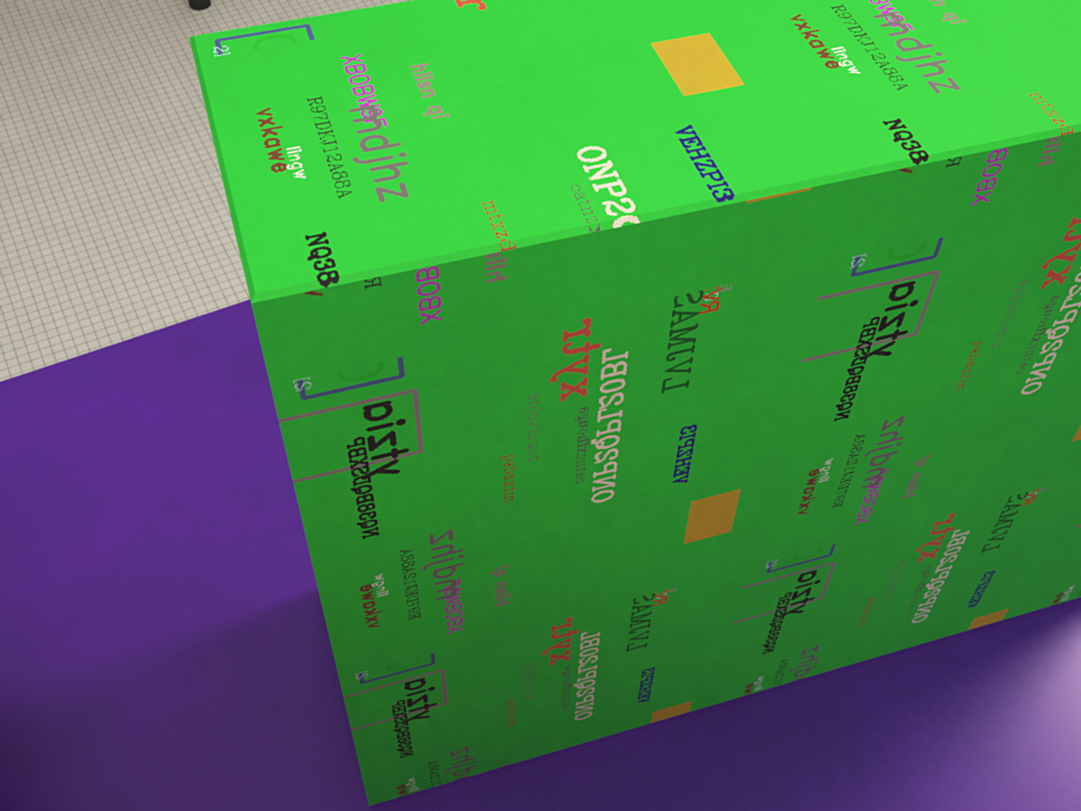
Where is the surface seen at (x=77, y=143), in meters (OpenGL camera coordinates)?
(-0.529, 0.299, -1.432)

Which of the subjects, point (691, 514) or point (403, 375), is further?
point (691, 514)

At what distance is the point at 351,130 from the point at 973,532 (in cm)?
16.9

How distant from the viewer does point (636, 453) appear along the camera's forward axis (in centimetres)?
21.3

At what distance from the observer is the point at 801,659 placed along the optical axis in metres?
0.300

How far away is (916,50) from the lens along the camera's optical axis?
0.646ft

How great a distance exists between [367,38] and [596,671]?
0.143m

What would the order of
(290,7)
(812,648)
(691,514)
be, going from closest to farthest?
(691,514) → (812,648) → (290,7)

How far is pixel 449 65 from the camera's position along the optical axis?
0.633 ft

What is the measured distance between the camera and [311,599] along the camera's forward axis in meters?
0.323

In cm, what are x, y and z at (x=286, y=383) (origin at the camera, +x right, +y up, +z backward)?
(-3.5, 0.3, -17.4)

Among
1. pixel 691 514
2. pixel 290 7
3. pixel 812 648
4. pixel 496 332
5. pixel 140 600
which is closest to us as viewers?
pixel 496 332

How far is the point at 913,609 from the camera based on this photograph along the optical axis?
11.76 inches

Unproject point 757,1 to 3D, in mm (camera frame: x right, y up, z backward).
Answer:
(35, 66, -205)

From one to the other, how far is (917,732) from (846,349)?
134mm

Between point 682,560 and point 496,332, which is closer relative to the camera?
point 496,332

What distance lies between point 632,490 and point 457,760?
0.097 metres

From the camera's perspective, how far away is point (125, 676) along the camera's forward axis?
30.8 centimetres

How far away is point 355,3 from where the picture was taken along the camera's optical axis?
1.620 meters

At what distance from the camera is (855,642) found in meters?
0.303

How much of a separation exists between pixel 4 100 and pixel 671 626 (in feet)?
4.731

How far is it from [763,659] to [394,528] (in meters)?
0.121

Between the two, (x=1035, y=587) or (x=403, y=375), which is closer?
(x=403, y=375)
